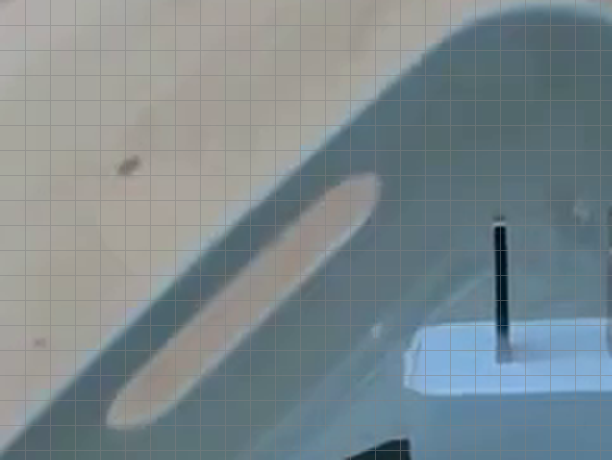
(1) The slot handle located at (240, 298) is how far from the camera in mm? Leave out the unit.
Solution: 203
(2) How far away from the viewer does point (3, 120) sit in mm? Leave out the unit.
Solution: 225
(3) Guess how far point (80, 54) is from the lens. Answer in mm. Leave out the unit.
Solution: 227
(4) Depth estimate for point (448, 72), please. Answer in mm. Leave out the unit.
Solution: 208
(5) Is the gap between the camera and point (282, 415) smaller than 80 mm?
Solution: No
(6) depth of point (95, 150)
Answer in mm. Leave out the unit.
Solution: 219
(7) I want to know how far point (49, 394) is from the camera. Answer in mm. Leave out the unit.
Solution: 199
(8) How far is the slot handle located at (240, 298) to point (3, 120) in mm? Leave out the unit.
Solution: 75
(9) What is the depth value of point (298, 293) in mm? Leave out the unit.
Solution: 201
